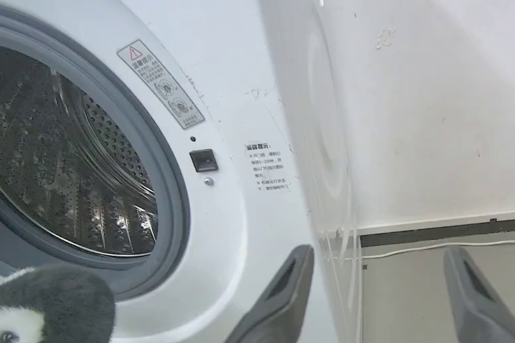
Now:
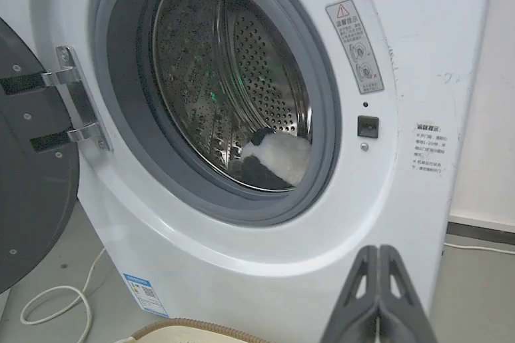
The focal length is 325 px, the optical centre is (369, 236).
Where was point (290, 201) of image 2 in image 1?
[155, 258]
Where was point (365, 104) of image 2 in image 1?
[193, 139]
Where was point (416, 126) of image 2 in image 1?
[245, 148]
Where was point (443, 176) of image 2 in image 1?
[292, 190]
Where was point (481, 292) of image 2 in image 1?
[409, 293]
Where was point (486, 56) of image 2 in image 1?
[346, 73]
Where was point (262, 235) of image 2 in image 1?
[142, 303]
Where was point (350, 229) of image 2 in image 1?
[229, 271]
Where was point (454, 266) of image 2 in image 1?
[379, 276]
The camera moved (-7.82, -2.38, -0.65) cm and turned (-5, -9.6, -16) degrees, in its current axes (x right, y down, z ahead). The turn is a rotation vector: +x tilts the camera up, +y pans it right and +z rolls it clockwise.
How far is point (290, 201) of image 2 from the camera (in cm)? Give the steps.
Same point in image 1: (155, 258)
Lens distortion: small
Corrected for the turn = (155, 258) rotated by (5, 9.6, 16) degrees = (230, 181)
Shift in x = 230 - 290 = -60 px
Pixels from centre = 230 - 369 = -139 px
Depth = (focal length · move right - pixels from centre · move ahead) / shift = (325 · (-7.82) - (-139) · (-0.65)) / (-60) = (-2541.5 - 90.35) / (-60) = -2631.85 / (-60) = 43.9 cm
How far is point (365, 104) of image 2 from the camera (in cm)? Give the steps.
Same point in image 1: (193, 139)
Lens distortion: small
Corrected for the turn = (193, 139) rotated by (5, 9.6, 16) degrees = (288, 78)
Shift in x = 288 - 365 = -77 px
Pixels from centre = 288 - 369 = -81 px
Depth = (focal length · move right - pixels from centre · move ahead) / shift = (325 · (-7.82) - (-81) · (-0.65)) / (-77) = (-2541.5 - 52.65) / (-77) = -2594.15 / (-77) = 33.7 cm
